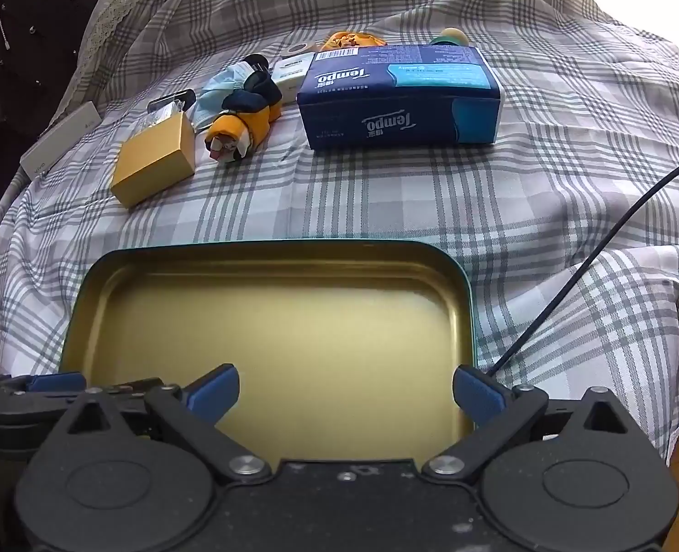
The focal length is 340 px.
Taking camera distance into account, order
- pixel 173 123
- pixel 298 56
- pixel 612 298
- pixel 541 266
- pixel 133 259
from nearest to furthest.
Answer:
pixel 612 298, pixel 541 266, pixel 133 259, pixel 173 123, pixel 298 56

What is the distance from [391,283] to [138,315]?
205 mm

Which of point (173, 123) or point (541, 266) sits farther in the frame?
point (173, 123)

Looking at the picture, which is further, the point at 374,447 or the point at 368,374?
the point at 368,374

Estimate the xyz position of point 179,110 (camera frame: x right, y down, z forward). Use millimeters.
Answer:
(-206, -213, 367)

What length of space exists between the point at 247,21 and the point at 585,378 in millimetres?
669

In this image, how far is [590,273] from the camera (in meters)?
0.17

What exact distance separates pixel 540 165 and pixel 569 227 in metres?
0.07

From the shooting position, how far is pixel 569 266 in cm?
20.8

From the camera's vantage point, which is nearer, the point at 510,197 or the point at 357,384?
the point at 357,384

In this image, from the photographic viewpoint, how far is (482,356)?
0.650ft

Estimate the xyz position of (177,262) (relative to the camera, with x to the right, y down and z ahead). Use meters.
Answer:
(-0.133, -0.011, 0.260)

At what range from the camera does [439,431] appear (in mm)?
178

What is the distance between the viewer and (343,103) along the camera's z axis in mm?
241

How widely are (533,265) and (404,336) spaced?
0.11 meters

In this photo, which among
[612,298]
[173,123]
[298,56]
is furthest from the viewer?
[298,56]

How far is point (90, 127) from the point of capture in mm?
481

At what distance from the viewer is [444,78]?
223 mm

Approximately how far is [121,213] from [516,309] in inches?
14.73

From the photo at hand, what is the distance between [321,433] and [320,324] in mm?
71

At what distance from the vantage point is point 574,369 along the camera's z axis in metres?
0.15

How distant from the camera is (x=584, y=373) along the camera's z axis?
0.14m

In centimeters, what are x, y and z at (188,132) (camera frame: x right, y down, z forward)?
(-16.1, -15.3, 31.7)
